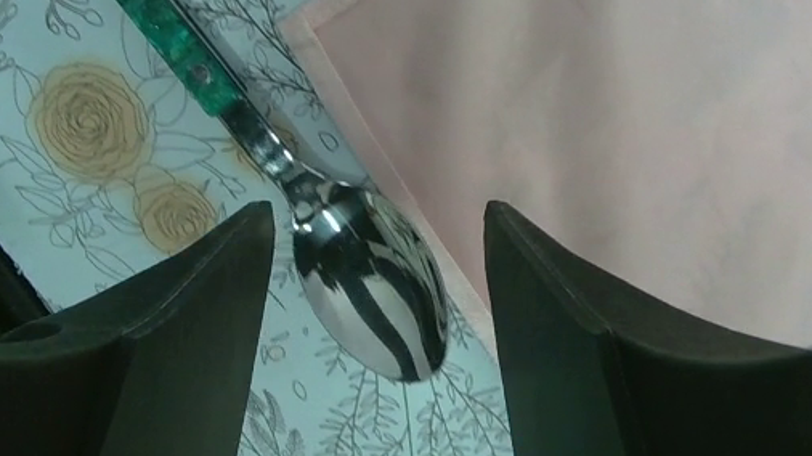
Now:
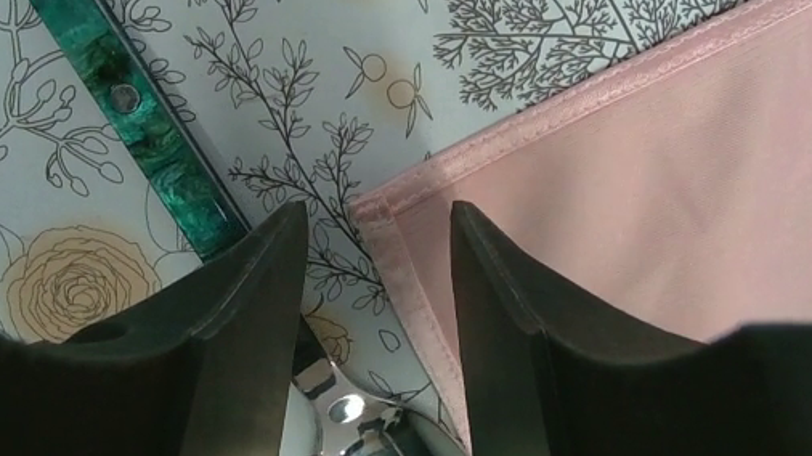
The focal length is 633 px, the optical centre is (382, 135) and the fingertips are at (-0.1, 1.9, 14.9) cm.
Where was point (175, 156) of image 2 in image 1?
out of view
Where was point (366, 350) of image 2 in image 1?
[311, 150]
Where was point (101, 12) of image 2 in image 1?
out of view
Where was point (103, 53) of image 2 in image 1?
out of view
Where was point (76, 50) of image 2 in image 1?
out of view
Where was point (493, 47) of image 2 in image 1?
out of view
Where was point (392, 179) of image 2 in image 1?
[310, 0]
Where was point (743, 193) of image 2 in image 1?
out of view
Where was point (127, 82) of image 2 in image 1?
out of view
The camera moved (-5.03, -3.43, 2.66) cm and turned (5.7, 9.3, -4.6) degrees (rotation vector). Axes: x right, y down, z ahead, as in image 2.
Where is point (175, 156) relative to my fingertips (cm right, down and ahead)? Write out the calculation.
In image 1: out of view, so can't triangulate
Depth by eye: about 14.3 cm
Right of the camera = (x - centre x) * depth / focal length = (175 - 382) * 14.3 / 633 = -4.7 cm
Down from the camera = (y - centre y) * depth / focal length = (156 - 135) * 14.3 / 633 = 0.5 cm
Offset = (right, down, depth) - fingertips = (-4.7, 0.5, 14.3) - (-0.1, 1.9, 14.9) = (-4.6, -1.4, -0.6) cm
Between the fingers? maybe
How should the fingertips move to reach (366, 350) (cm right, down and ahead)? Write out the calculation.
In image 1: (311, 150)
Lens distortion: small
With the camera's turn undone = (311, 150) rotated by (-5.7, -9.3, 4.6) degrees = (200, 205)
Disparity in x = 200 - 366 = -166 px
Pixels from centre = 200 - 382 = -182 px
Depth = (focal length * move right - pixels from centre * move ahead) / disparity = (633 * (-5.03) - (-182) * 2.66) / (-166) = (-3183.99 - (-484.12)) / (-166) = -2699.87 / (-166) = 16.3 cm
Right of the camera = (x - centre x) * depth / focal length = (366 - 382) * 16.3 / 633 = -0.4 cm
Down from the camera = (y - centre y) * depth / focal length = (350 - 135) * 16.3 / 633 = 5.5 cm
Offset = (right, down, depth) - fingertips = (-0.4, 5.5, 16.3) - (-0.1, 1.9, 14.9) = (-0.3, 3.6, 1.4) cm
Between the fingers? no
